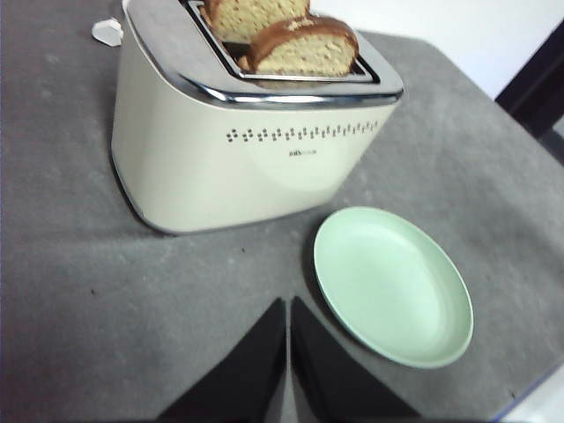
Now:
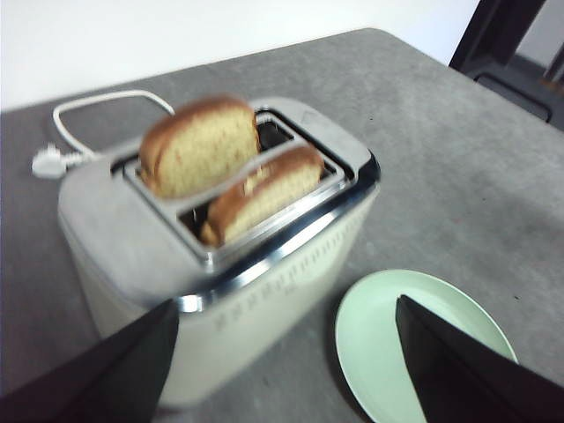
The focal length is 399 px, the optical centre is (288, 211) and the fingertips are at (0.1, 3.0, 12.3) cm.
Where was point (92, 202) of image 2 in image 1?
[156, 6]
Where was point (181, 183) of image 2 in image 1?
[231, 27]
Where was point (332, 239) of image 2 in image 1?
[344, 126]
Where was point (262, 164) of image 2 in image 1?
[308, 17]
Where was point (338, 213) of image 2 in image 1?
[357, 99]
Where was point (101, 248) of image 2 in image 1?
[156, 34]
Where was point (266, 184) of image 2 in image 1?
[308, 31]
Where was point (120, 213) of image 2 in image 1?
[177, 21]
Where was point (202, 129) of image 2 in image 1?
out of view
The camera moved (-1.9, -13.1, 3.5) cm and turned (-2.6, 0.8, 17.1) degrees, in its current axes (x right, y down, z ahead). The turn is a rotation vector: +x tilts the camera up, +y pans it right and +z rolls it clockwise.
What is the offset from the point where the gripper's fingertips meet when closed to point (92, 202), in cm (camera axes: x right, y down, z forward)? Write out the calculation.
Match in image 1: (156, 6)
Lens distortion: small
Without the rotation = (156, 6) rotated by (2.6, -0.8, -17.1) degrees = (88, 32)
Parallax in y = 32 − 202 = -170 px
Pixels from centre = 32 − 211 = -179 px
Depth = (focal length × move down − pixels from centre × move ahead) ÷ parallax = (399 × (-13.1) − (-179) × 3.5) ÷ (-170) = (-5226.9 − (-626.5)) ÷ (-170) = -4600.4 ÷ (-170) = 27.1 cm
Right of the camera = (x − centre x) × depth ÷ focal length = (92 − 288) × 27.1 ÷ 399 = -13.3 cm
Down from the camera = (y − centre y) × depth ÷ focal length = (202 − 211) × 27.1 ÷ 399 = -0.6 cm
Offset = (right, down, depth) − fingertips = (-13.3, -0.6, 27.1) − (0.1, 3.0, 12.3) = (-13.4, -3.6, 14.8) cm
Between the fingers? no
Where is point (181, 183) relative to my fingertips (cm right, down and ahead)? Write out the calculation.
Match in image 1: (231, 27)
Lens distortion: small
Without the rotation = (231, 27) rotated by (2.6, -0.8, -17.1) degrees = (169, 31)
Parallax in y = 31 − 183 = -152 px
Pixels from centre = 31 − 211 = -180 px
Depth = (focal length × move down − pixels from centre × move ahead) ÷ parallax = (399 × (-13.1) − (-180) × 3.5) ÷ (-152) = (-5226.9 − (-630)) ÷ (-152) = -4596.9 ÷ (-152) = 30.2 cm
Right of the camera = (x − centre x) × depth ÷ focal length = (181 − 288) × 30.2 ÷ 399 = -8.1 cm
Down from the camera = (y − centre y) × depth ÷ focal length = (183 − 211) × 30.2 ÷ 399 = -2.1 cm
Offset = (right, down, depth) − fingertips = (-8.1, -2.1, 30.2) − (0.1, 3.0, 12.3) = (-8.2, -5.1, 17.9) cm
Between the fingers? no
